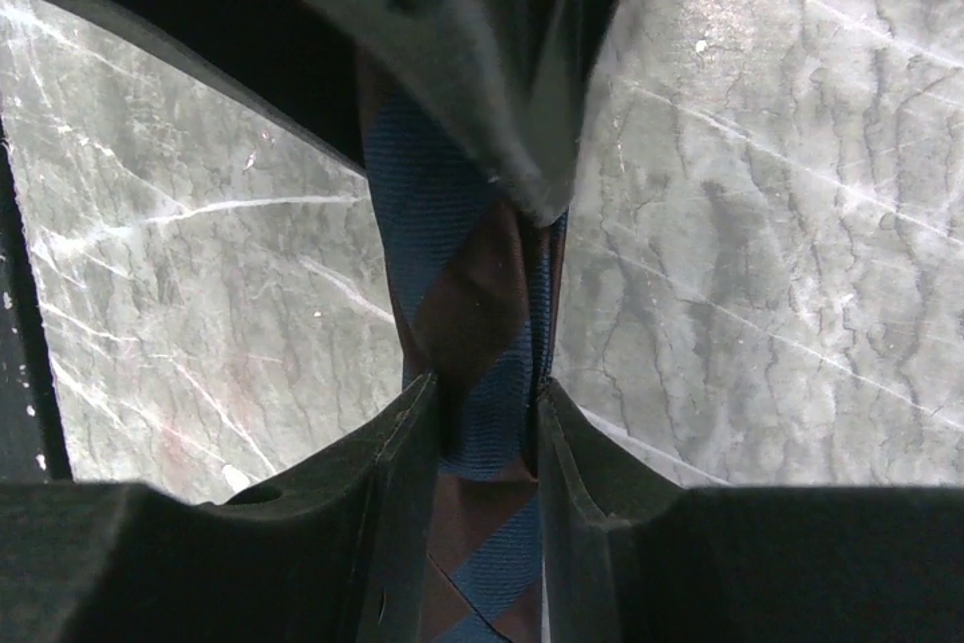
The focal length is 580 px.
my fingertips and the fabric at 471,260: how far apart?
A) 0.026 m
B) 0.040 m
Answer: B
